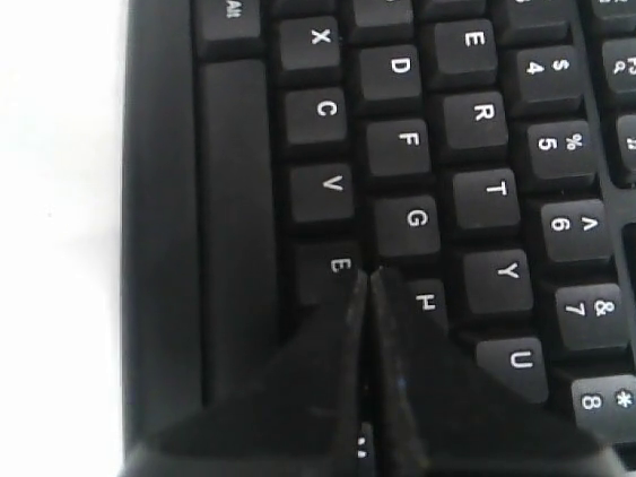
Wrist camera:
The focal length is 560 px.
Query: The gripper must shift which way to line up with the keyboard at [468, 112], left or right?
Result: From what I can see, right.
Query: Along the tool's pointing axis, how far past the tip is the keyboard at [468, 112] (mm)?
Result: The keyboard at [468, 112] is 31 mm ahead.
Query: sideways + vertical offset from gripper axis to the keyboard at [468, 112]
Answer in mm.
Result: Move the gripper 25 mm right and 42 mm up.
